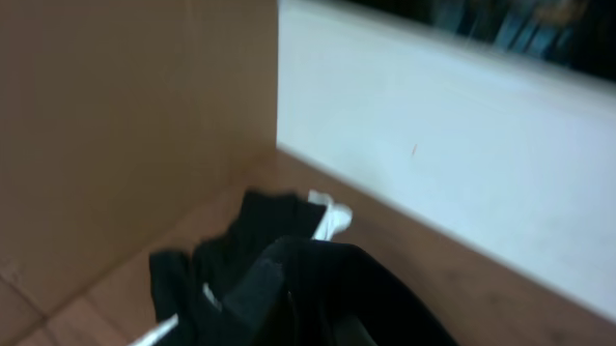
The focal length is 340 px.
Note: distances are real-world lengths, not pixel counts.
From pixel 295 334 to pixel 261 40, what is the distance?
0.701m

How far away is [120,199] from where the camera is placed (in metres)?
0.568

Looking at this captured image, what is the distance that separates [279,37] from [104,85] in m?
0.393

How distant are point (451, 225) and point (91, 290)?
2.354ft

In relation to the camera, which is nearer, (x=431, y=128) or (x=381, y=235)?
(x=431, y=128)

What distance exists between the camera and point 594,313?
2.071ft

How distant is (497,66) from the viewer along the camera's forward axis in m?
0.526

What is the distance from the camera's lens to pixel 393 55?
612mm

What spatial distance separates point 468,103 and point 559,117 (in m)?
0.134

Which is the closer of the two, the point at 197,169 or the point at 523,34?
the point at 523,34

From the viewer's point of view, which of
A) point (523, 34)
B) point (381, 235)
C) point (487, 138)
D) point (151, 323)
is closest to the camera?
point (523, 34)

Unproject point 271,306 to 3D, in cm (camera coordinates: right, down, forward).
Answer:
(-0.8, 2.9, 7.2)

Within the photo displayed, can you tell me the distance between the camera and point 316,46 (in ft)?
2.279

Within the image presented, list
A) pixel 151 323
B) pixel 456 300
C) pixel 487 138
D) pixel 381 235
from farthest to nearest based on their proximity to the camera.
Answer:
pixel 381 235 > pixel 456 300 > pixel 487 138 > pixel 151 323

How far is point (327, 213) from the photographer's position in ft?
2.414

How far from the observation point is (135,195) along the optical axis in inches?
23.20

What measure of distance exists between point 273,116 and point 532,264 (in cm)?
65.7

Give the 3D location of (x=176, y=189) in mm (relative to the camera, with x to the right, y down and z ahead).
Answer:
(-259, 32, 667)

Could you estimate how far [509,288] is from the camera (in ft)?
2.154

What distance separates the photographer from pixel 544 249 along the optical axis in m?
0.639

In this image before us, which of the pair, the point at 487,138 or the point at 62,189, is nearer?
the point at 62,189

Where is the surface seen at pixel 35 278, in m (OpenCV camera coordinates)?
(-0.408, 0.158, 0.502)

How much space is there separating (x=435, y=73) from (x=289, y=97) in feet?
1.158
